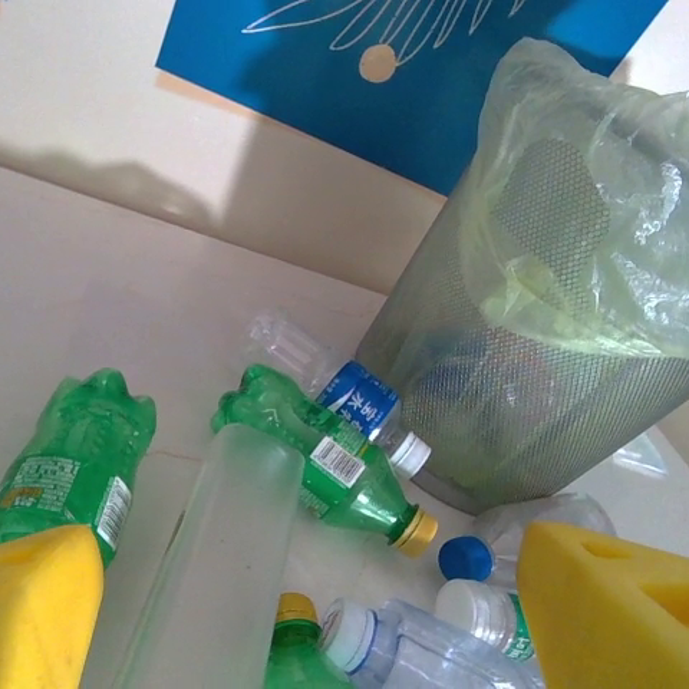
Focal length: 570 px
Which direction, right or left, in the image should the yellow-capped green bottle @ (296, 663) be carried to place it onto the yellow cap @ (421, 530)?
=> Right.
Supposing the image were spun a quarter turn twice, would the yellow-capped green bottle @ (296, 663) lie to the left or right of the yellow cap @ (421, 530)?
=> Right.
